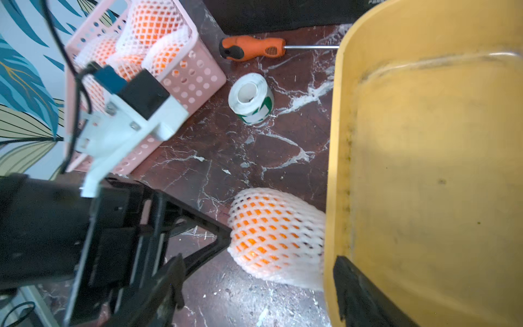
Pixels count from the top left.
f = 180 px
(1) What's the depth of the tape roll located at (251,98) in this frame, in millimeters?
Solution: 229
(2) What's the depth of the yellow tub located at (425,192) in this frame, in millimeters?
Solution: 153
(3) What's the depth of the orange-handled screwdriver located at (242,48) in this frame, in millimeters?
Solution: 257
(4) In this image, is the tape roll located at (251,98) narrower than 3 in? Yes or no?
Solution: Yes.
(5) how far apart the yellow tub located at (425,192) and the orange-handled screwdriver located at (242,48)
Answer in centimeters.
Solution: 25.7
